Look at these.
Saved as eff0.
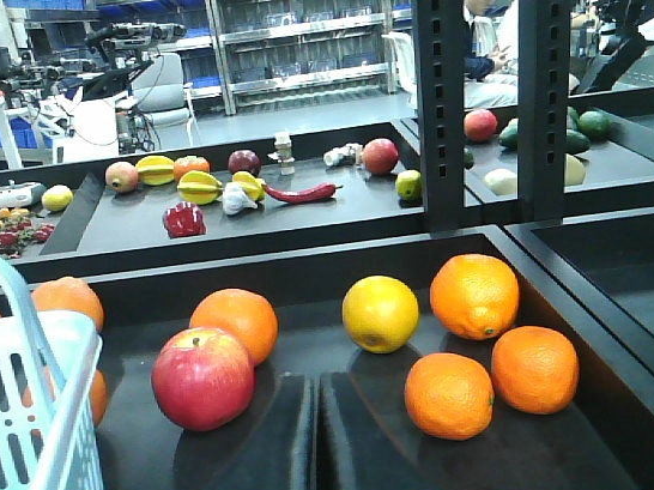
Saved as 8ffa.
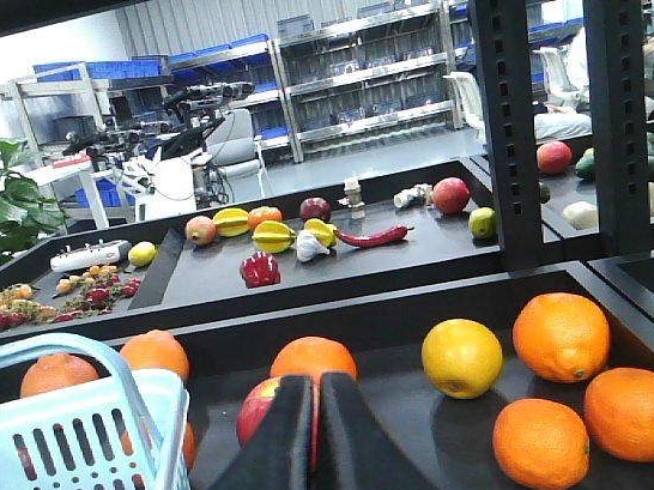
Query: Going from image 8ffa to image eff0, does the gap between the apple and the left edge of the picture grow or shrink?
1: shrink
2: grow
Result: 1: shrink
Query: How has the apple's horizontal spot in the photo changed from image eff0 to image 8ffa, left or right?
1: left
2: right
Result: 2: right
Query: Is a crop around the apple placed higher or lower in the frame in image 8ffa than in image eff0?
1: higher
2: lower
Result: 1: higher
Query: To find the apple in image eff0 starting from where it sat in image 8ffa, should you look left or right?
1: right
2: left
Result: 2: left
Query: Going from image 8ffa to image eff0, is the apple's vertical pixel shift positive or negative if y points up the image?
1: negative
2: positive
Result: 1: negative
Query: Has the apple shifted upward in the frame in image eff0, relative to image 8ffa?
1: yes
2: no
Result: 2: no
